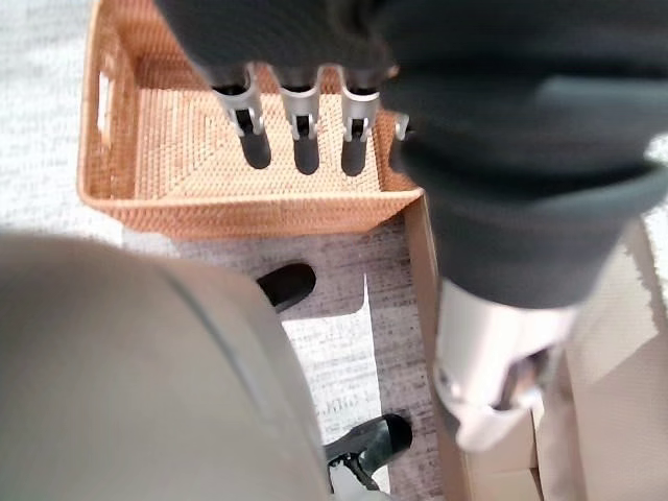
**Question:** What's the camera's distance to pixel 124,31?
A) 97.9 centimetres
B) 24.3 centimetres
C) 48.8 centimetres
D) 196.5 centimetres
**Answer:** C) 48.8 centimetres

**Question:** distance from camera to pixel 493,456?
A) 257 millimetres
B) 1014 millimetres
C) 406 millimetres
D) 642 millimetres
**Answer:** C) 406 millimetres

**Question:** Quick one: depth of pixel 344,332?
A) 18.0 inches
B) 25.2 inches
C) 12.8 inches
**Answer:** B) 25.2 inches

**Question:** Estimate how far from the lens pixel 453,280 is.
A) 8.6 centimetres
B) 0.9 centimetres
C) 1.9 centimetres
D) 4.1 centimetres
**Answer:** A) 8.6 centimetres

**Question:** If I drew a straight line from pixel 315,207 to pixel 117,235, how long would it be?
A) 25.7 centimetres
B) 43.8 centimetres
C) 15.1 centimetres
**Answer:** B) 43.8 centimetres

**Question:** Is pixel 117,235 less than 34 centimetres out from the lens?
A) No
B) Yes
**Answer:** A) No

